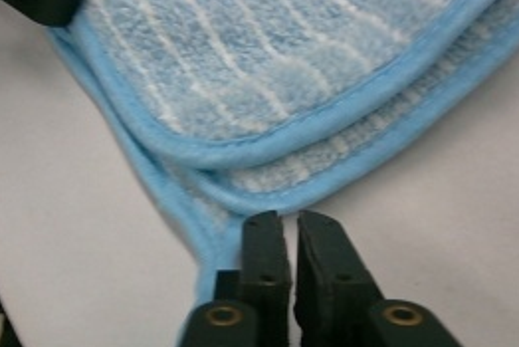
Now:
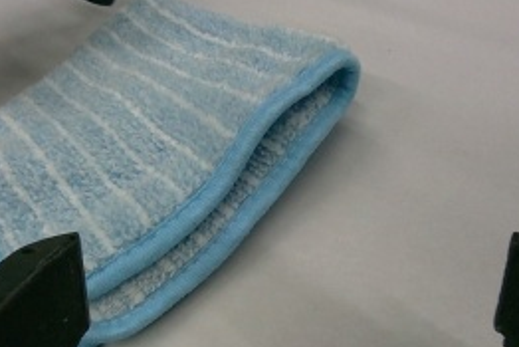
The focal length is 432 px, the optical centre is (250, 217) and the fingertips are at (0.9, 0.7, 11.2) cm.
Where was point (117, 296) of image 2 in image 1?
[281, 169]
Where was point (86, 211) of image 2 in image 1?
[243, 73]
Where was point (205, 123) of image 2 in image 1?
out of view
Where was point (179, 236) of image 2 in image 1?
[361, 112]
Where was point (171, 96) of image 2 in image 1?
out of view
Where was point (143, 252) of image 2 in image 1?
[319, 123]
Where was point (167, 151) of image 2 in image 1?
[344, 18]
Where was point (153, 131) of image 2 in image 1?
out of view
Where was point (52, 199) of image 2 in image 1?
[203, 55]
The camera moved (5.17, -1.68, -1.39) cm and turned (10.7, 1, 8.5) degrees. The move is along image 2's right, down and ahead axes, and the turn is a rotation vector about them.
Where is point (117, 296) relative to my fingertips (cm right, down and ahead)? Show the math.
Same point in image 1: (281, 169)
Lens distortion: small
Without the rotation = (281, 169) rotated by (-10.7, -1, -8.5) degrees = (272, 246)
Disparity in x = 272 - 117 = 155 px
Pixels from centre = 272 - 250 = 22 px
Depth = (focal length · move right - pixels from centre · move ahead) / disparity = (432 · 5.17 - 22 · (-1.39)) / 155 = (2233.44 - (-30.58)) / 155 = 2264.02 / 155 = 14.6 cm
Right of the camera = (x - centre x) · depth / focal length = (117 - 250) · 14.6 / 432 = -4.5 cm
Down from the camera = (y - centre y) · depth / focal length = (296 - 217) · 14.6 / 432 = 2.7 cm
Offset = (right, down, depth) - fingertips = (-4.5, 2.7, 14.6) - (0.9, 0.7, 11.2) = (-5.4, 2.0, 3.4) cm
Between the fingers? no
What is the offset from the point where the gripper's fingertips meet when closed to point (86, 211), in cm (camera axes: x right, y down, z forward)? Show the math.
Same point in image 1: (243, 73)
Lens distortion: small
Without the rotation = (243, 73) rotated by (-10.7, -1, -8.5) degrees = (221, 161)
Disparity in x = 221 - 86 = 135 px
Pixels from centre = 221 - 250 = -29 px
Depth = (focal length · move right - pixels from centre · move ahead) / disparity = (432 · 5.17 - (-29) · (-1.39)) / 135 = (2233.44 - 40.31) / 135 = 2193.13 / 135 = 16.2 cm
Right of the camera = (x - centre x) · depth / focal length = (86 - 250) · 16.2 / 432 = -6.1 cm
Down from the camera = (y - centre y) · depth / focal length = (211 - 217) · 16.2 / 432 = -0.2 cm
Offset = (right, down, depth) - fingertips = (-6.1, -0.2, 16.2) - (0.9, 0.7, 11.2) = (-7.0, -0.9, 5.0) cm
Between the fingers? no
